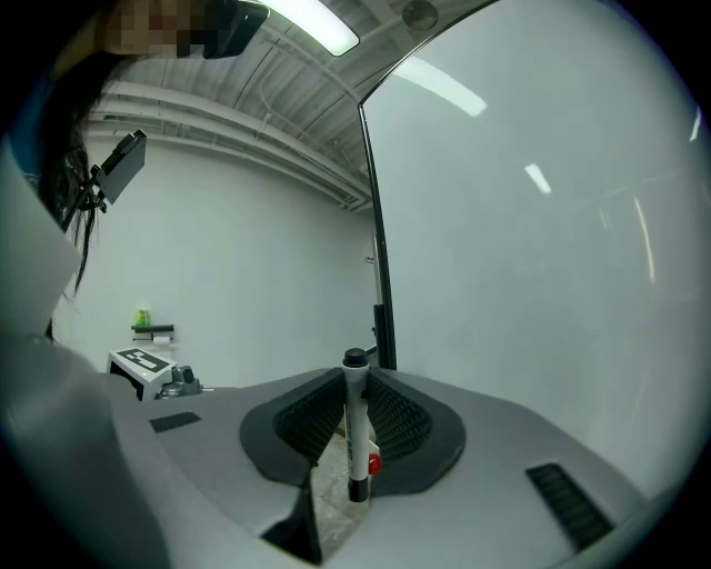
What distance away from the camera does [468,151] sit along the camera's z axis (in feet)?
0.550

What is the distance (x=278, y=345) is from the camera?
1.383m

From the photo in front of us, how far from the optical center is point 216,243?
109.5 cm

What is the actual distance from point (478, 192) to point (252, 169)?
6.629 feet

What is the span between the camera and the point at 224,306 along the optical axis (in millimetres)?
1099

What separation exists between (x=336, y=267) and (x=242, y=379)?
60.94 inches

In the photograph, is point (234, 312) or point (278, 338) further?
point (278, 338)

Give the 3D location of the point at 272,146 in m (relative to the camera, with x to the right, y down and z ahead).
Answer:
(-0.786, -1.307, 1.208)

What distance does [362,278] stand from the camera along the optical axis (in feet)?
8.065

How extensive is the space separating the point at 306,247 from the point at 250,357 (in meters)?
1.215

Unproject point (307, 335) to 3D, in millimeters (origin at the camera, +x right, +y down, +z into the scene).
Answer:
(-501, 507, 1627)

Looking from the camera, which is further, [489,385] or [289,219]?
[289,219]

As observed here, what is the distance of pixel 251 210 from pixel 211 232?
17.05 inches

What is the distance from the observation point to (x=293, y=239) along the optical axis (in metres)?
1.672

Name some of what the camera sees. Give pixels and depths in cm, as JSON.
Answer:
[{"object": "upright marker", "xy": [357, 428], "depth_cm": 9.8}]

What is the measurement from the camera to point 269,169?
150.6cm

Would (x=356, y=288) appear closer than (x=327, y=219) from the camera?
No

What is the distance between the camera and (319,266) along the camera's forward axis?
6.174 ft
